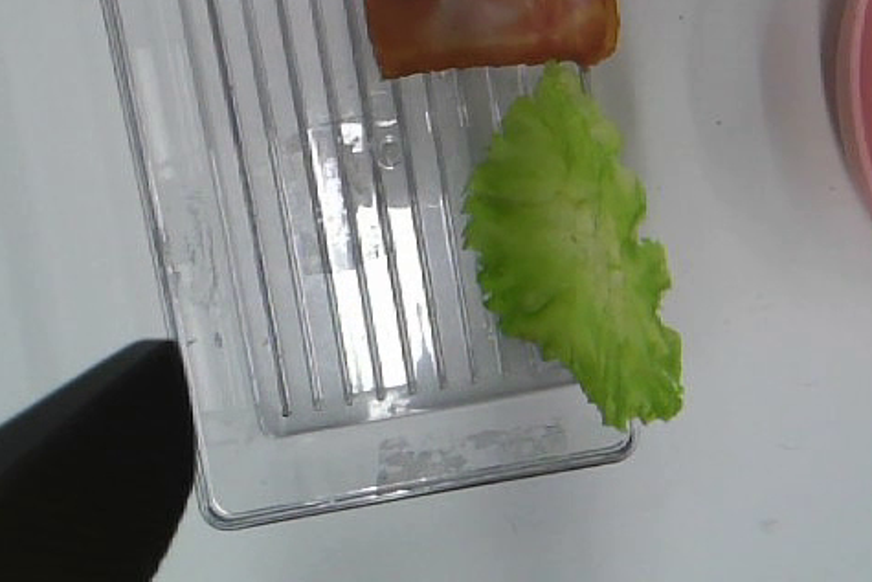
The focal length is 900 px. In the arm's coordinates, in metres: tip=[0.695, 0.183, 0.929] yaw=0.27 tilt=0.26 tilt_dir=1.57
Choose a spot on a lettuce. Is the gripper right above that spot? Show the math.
Lettuce: at (566, 245)
Spot straight below the gripper: (493, 188)
Offset right in the image ≈ 0.023 m
Offset up in the image ≈ -0.017 m
Image right, in the arm's axes = (cos(yaw), sin(yaw)) = (cos(0.27), sin(0.27)) = (0.964, 0.267)
Image up, in the arm's axes = (-sin(yaw), cos(yaw)) = (-0.267, 0.964)
Move = offset right · image right + offset up · image up = 0.023 · (0.964, 0.267) + (-0.017) · (-0.267, 0.964) = (0.027, -0.010) m
Goal = tip + move = (0.695, 0.183) + (0.027, -0.010) = (0.722, 0.173) m
Distance to move = √(0.027² + (-0.010)²) = 0.029 m
Lined up (within 0.02 m)? 0.029 ≥ 0.02, so no
